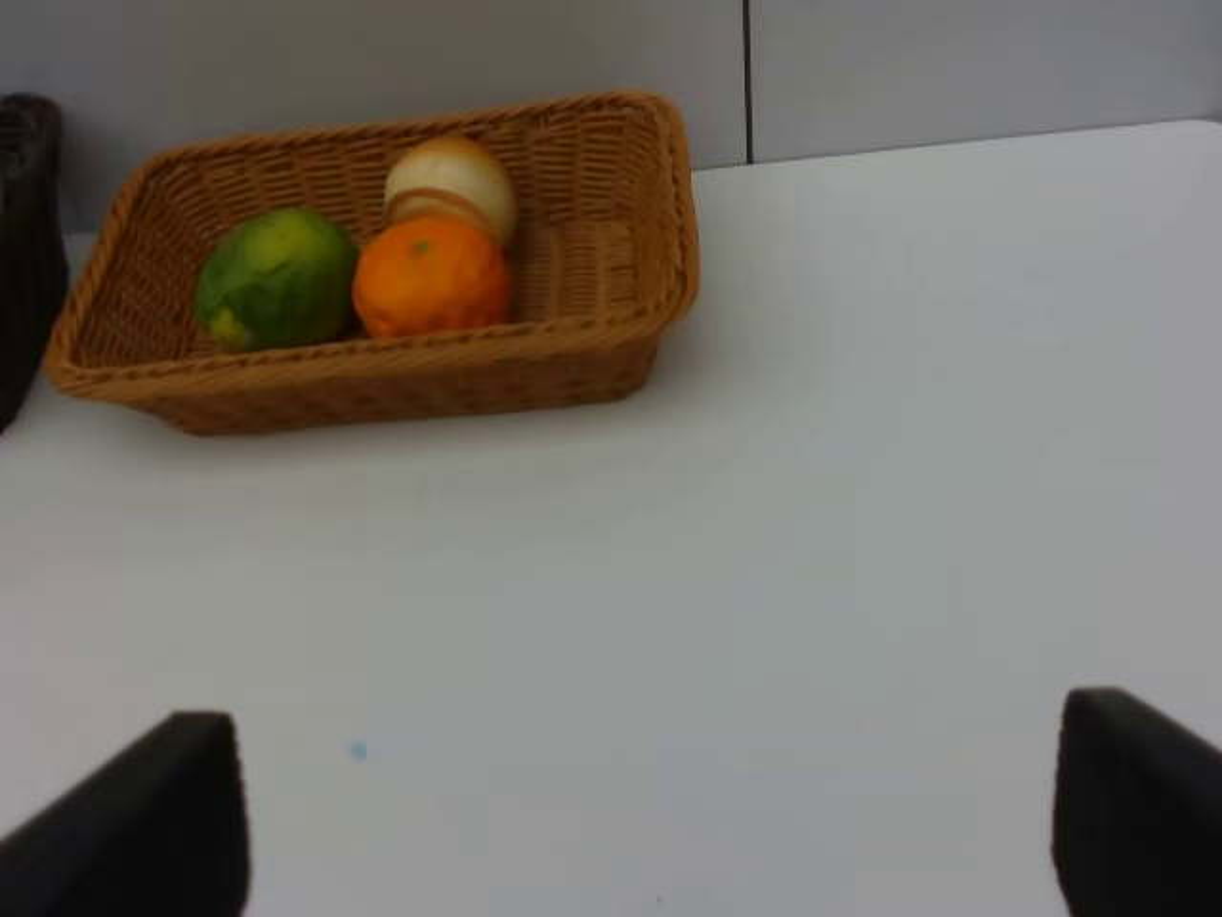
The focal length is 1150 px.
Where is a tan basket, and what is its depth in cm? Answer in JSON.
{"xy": [604, 256], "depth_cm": 62.3}
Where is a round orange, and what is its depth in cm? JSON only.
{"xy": [430, 276], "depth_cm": 53.0}
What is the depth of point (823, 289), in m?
0.59
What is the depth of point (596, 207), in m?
0.65
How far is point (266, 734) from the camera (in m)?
0.44
